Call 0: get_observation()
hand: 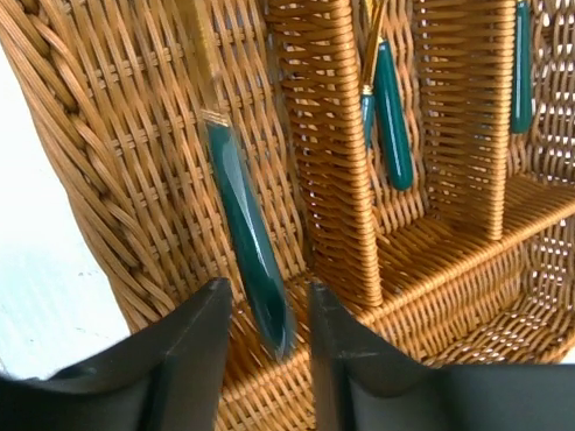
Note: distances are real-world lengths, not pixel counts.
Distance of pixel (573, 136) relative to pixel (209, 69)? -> 0.228 meters.
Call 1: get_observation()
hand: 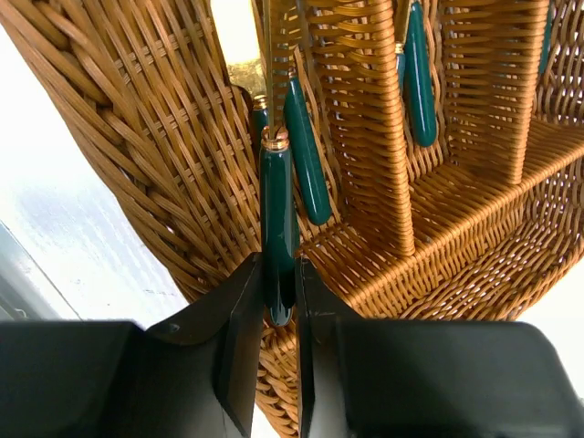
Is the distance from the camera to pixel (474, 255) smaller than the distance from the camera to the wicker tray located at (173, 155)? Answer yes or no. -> No.
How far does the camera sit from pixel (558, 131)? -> 0.240 meters.
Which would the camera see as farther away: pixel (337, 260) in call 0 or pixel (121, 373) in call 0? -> Pixel (337, 260) in call 0.
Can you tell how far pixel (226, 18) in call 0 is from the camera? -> 0.193 meters.
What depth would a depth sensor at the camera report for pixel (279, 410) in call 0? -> 0.270 meters.
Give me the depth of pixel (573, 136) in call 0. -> 0.285 meters.
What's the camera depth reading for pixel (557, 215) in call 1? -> 0.297 meters.
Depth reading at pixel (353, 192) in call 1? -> 0.199 meters.
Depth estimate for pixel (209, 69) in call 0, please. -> 0.195 meters.
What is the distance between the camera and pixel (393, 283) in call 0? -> 0.228 meters.
